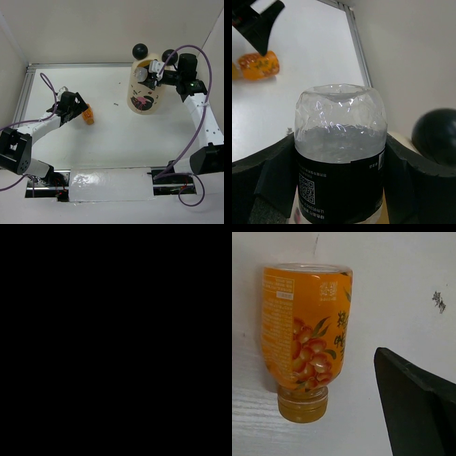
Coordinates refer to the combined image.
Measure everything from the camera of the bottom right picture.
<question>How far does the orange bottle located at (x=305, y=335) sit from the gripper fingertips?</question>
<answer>Estimated at 2.1 centimetres.</answer>
